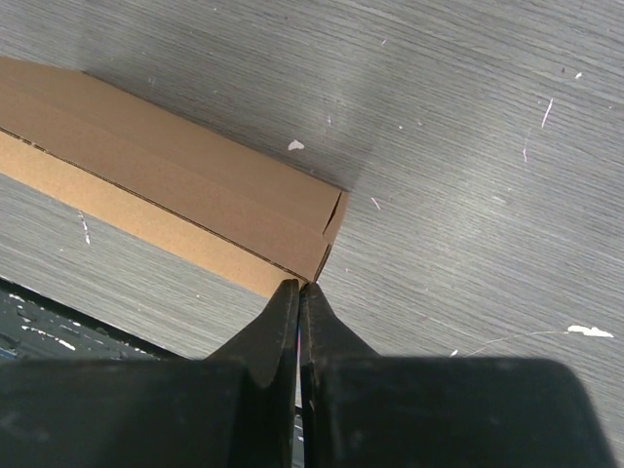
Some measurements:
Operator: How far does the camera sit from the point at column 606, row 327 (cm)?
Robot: Around 28.4 centimetres
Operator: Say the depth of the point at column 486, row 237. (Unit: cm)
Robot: Around 27.8 centimetres
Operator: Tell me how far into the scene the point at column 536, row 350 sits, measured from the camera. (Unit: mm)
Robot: Around 295 millimetres
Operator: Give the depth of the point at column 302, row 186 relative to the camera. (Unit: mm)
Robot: Around 237 millimetres
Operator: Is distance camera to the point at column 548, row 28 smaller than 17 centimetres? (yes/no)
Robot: No
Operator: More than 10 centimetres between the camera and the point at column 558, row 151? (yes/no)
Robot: Yes
